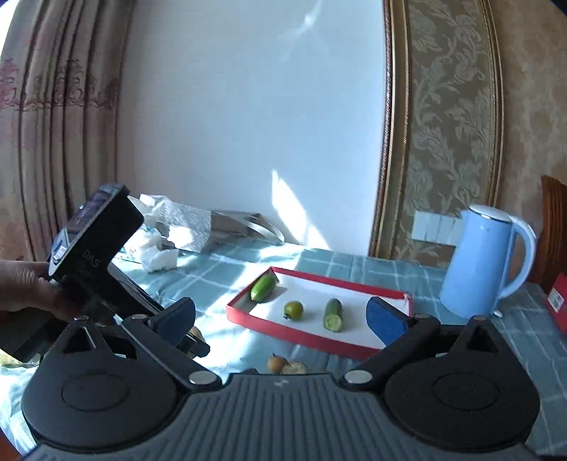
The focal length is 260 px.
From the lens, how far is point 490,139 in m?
0.59

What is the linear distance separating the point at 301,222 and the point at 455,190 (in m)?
0.55

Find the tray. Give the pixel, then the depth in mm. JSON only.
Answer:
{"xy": [241, 312], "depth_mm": 428}

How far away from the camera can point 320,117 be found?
0.82 m

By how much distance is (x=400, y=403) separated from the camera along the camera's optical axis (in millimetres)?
45

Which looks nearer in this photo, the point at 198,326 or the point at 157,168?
the point at 198,326

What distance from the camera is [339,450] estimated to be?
0.04 metres

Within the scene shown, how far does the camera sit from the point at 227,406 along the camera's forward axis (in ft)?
0.15

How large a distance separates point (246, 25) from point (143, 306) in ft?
3.45

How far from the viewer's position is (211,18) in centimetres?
79.7

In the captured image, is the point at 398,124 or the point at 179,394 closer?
the point at 179,394

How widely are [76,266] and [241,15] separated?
1084mm

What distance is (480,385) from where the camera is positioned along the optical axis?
0.141ft

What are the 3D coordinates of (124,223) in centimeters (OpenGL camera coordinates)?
(-11.3, 0.9, -16.7)

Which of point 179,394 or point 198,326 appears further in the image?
point 198,326

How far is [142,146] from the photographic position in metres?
1.08

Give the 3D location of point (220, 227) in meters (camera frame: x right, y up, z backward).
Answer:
(-0.208, 0.031, -0.889)

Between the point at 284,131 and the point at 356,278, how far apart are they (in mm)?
557
